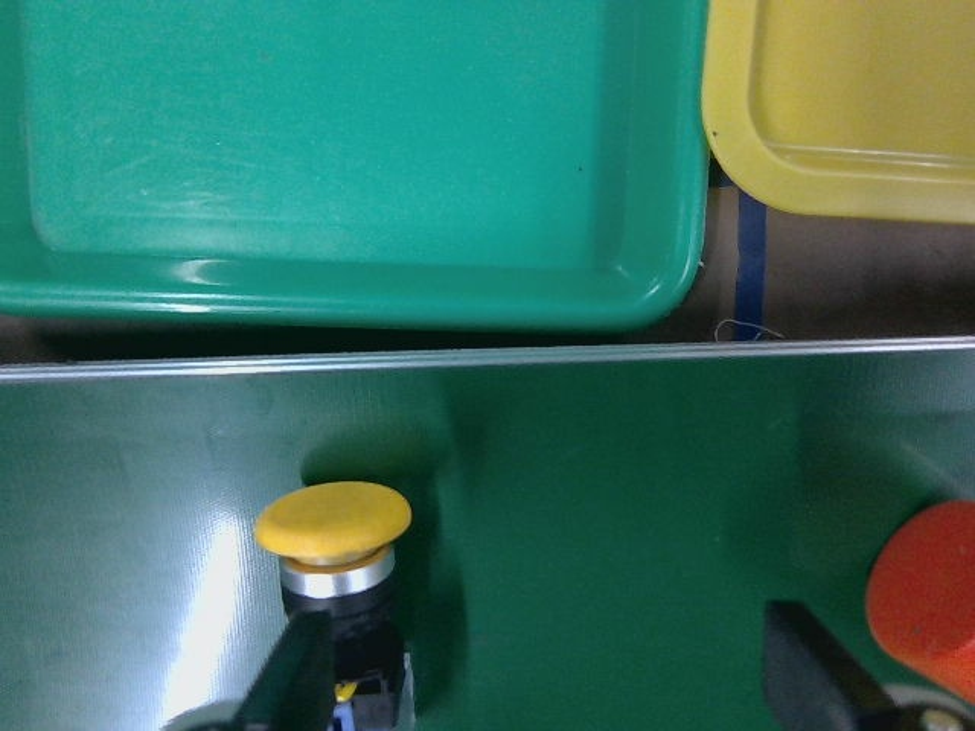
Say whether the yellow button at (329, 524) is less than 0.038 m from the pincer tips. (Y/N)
N.
